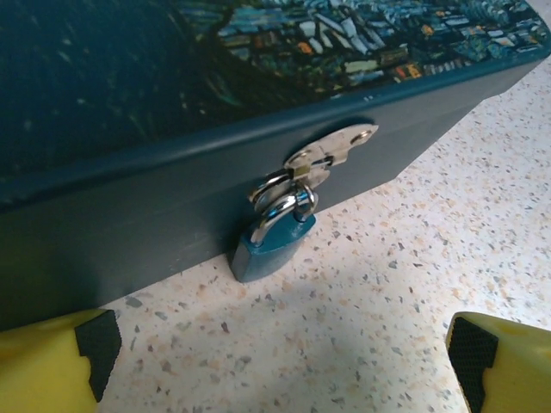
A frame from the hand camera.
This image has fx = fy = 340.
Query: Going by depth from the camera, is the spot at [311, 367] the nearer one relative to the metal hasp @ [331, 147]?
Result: no
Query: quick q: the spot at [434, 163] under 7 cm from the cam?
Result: no
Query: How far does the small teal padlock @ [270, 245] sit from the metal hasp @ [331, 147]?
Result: 0.039 m
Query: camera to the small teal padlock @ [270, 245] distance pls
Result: 0.095 m
